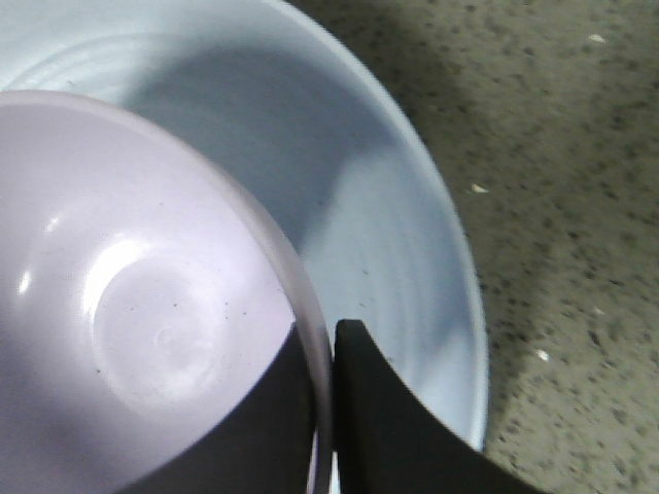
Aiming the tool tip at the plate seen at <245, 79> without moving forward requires 2.5 cm left and 5.8 cm up.
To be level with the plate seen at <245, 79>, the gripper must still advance 5.9 cm.
